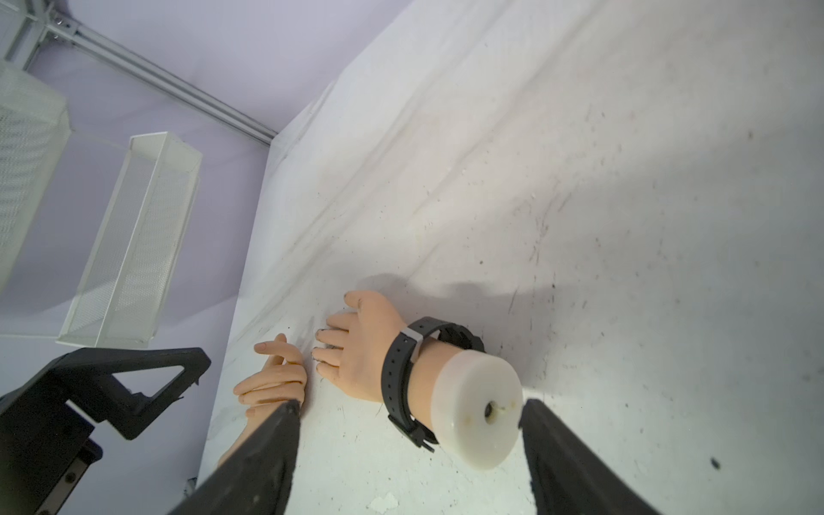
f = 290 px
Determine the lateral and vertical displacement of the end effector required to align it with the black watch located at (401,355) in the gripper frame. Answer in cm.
0.4 left; 4.1 down
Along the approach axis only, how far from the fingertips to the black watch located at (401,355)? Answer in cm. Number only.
6.7
